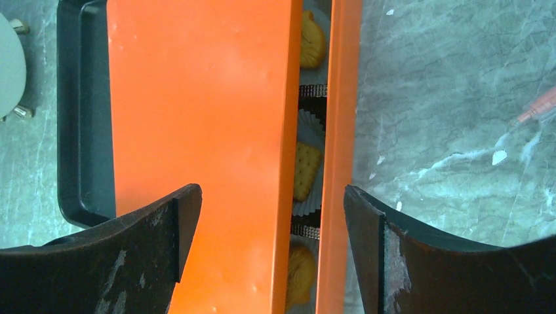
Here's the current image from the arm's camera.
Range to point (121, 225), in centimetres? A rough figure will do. 9 cm from the camera.
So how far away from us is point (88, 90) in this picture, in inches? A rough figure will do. Depth: 17 in.
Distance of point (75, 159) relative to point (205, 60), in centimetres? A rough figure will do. Roughly 35 cm.
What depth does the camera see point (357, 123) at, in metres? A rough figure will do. Its depth is about 0.24 m.
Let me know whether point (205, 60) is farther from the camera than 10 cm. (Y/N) Y.
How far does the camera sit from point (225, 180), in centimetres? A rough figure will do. 22 cm.
